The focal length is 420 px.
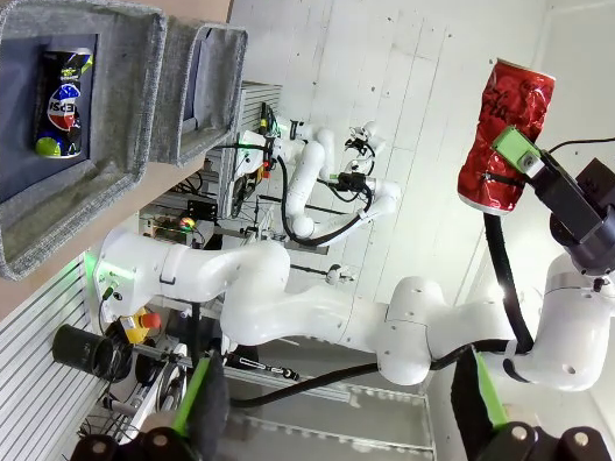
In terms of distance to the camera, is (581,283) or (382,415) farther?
(382,415)

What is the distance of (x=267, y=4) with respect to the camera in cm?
314.0

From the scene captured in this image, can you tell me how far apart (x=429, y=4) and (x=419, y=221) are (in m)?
1.901

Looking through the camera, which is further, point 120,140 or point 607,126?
point 607,126

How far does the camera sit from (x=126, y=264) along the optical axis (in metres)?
0.816

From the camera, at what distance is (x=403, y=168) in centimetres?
353.5

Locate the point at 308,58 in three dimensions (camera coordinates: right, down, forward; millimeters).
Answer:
(1, -1424, 3309)

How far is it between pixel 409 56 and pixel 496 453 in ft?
11.551

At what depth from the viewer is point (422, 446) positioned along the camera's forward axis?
10.583 feet

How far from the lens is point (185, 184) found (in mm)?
2230

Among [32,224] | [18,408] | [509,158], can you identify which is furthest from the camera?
[18,408]

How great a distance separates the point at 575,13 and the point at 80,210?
3.349 meters

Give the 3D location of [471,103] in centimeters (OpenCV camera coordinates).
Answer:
(135.2, -107.5, 323.5)

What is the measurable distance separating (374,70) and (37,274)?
3.274 meters

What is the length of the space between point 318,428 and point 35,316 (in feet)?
10.110

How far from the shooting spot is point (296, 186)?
1.945 meters

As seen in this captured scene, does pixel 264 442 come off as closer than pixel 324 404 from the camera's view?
Yes

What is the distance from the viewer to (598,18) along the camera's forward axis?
2.072 m

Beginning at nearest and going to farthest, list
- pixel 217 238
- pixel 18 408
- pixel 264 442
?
pixel 18 408 → pixel 217 238 → pixel 264 442

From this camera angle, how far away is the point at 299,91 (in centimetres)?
343.0

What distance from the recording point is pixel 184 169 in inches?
33.90

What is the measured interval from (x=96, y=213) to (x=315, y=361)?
391.6 centimetres

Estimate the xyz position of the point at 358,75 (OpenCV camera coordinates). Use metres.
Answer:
(0.410, -1.282, 3.305)
